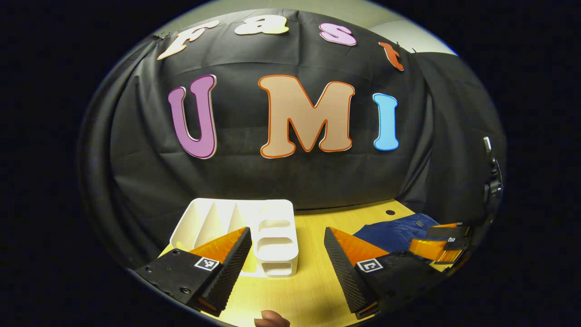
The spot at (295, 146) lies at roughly 48 cm from the camera.
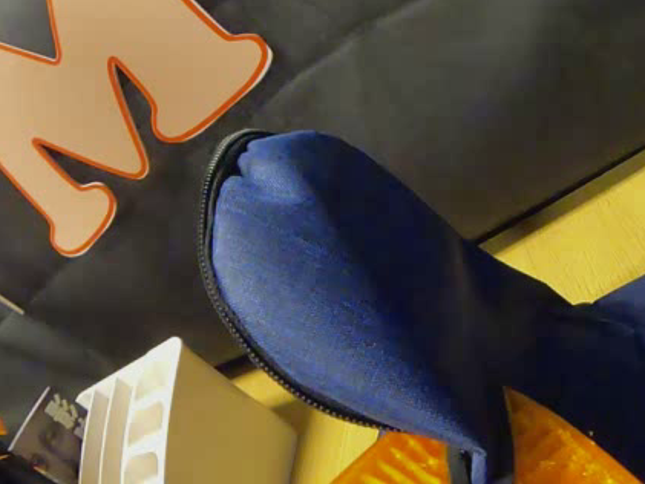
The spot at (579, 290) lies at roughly 41 cm from the camera.
